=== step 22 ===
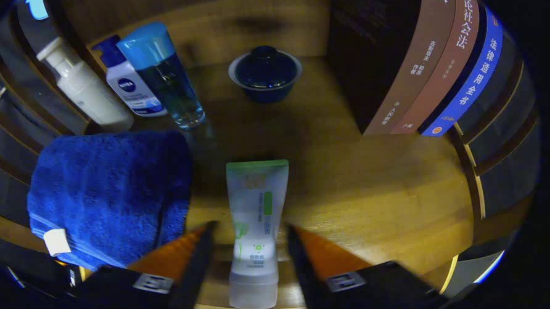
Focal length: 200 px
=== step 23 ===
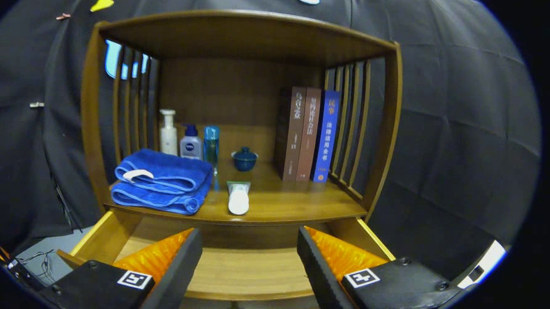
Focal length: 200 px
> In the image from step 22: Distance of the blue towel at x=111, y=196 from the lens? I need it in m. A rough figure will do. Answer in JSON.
{"answer_m": 0.11}
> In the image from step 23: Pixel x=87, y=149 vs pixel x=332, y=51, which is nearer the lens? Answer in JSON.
{"answer": "pixel x=87, y=149"}
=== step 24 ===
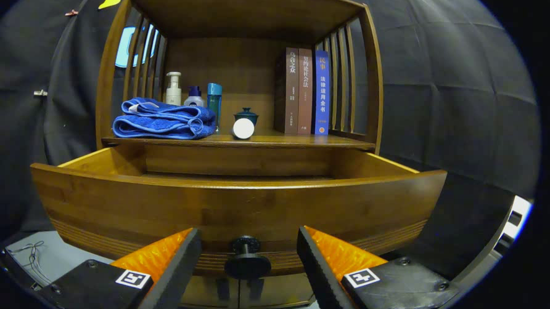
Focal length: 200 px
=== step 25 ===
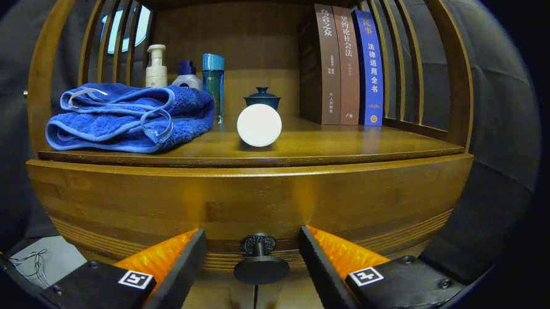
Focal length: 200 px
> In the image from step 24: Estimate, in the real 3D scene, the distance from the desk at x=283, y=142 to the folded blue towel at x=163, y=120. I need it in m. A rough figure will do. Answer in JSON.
{"answer_m": 0.21}
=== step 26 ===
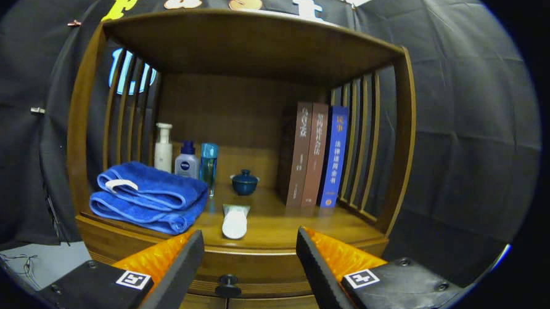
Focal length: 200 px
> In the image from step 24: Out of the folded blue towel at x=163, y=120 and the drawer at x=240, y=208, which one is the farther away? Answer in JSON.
{"answer": "folded blue towel"}
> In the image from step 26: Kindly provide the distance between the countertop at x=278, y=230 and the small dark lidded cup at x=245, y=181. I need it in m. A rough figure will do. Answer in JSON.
{"answer_m": 0.19}
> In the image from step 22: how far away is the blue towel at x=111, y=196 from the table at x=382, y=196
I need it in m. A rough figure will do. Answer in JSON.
{"answer_m": 0.23}
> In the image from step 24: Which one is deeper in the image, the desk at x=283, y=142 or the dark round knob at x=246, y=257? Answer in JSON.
{"answer": "desk"}
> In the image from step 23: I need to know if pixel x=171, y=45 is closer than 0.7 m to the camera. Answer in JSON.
{"answer": true}
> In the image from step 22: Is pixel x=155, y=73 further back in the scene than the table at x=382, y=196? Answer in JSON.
{"answer": false}
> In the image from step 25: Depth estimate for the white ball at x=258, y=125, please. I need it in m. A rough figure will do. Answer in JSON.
{"answer_m": 0.16}
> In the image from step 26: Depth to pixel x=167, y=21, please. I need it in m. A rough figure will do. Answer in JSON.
{"answer_m": 0.21}
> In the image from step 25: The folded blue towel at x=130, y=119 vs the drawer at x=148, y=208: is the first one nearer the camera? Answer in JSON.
{"answer": false}
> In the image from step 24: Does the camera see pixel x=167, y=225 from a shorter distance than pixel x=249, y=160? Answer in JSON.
{"answer": true}
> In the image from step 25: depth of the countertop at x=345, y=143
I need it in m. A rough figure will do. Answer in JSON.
{"answer_m": 0.19}
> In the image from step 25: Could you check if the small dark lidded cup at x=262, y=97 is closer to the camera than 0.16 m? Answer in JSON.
{"answer": false}
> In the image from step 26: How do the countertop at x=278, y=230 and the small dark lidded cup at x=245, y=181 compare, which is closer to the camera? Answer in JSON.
{"answer": "countertop"}
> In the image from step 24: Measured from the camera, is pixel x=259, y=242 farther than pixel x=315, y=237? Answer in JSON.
{"answer": true}
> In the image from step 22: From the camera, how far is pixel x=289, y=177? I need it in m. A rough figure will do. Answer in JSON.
{"answer_m": 0.18}
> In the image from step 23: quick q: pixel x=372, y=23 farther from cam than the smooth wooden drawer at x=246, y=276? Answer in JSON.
{"answer": true}
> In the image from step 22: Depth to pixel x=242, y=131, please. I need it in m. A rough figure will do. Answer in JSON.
{"answer_m": 0.21}
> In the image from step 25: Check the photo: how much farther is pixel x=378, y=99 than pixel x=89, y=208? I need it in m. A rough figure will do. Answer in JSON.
{"answer_m": 0.21}
